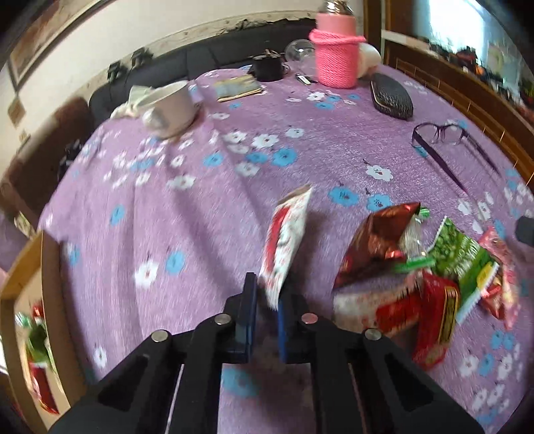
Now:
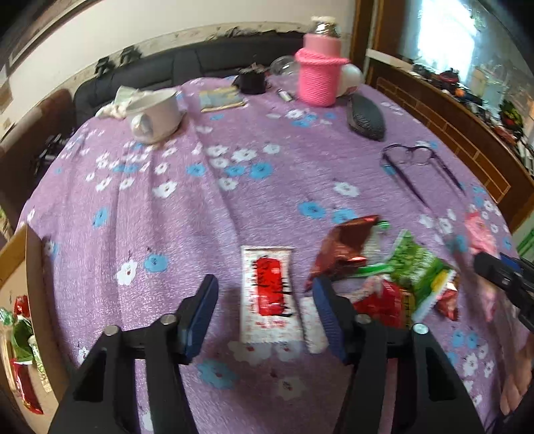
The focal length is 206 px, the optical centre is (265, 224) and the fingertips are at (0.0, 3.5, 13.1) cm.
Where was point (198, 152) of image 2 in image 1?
[215, 141]
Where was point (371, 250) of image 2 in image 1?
[411, 241]
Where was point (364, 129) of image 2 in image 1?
[391, 108]
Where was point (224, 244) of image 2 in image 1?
[246, 239]
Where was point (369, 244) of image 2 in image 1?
[409, 235]
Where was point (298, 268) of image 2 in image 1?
[330, 263]
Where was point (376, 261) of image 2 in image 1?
[416, 253]
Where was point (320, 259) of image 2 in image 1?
[353, 252]
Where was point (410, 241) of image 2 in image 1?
[452, 230]
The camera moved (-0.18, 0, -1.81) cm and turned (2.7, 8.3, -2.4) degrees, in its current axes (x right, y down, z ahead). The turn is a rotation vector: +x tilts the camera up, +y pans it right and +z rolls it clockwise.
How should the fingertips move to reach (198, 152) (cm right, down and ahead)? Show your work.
Same point in image 1: (215, 141)
Lens distortion: too large to triangulate
Estimated depth ≈ 22.9 cm
Right of the camera ≈ -8.2 cm
Down from the camera ≈ -8.7 cm
From the fingertips = (right, down, depth) − fingertips = (-8.2, -8.7, 22.9) − (0.0, 3.5, 13.1) = (-8.2, -12.2, 9.8) cm
Would closing now pinch that exact spot? no
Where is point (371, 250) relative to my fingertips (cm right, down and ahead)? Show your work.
Same point in image 1: (411, 241)
Lens distortion: too large to triangulate
Estimated depth ≈ 14.2 cm
Right of the camera ≈ 8.1 cm
Down from the camera ≈ 2.0 cm
From the fingertips = (right, down, depth) − fingertips = (8.1, 2.0, 14.2) − (0.0, 3.5, 13.1) = (8.1, -1.5, 1.1) cm
Would closing now pinch that exact spot? no
